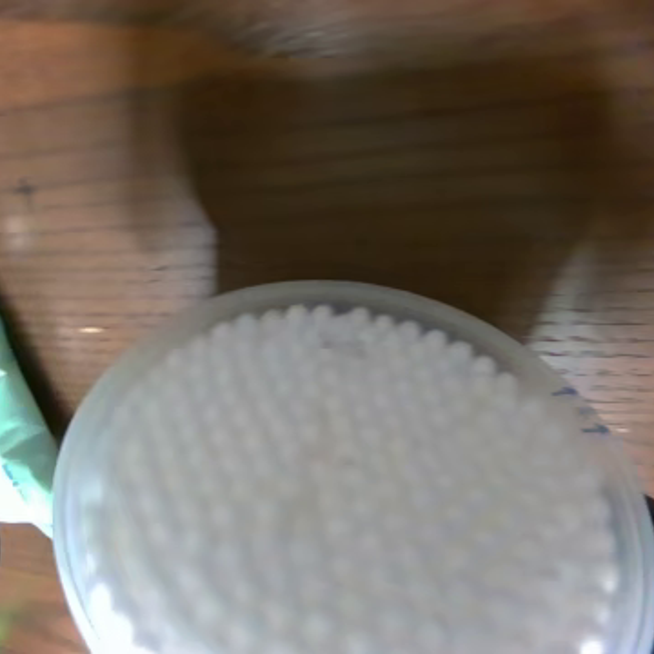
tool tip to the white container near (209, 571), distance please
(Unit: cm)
2.0 cm
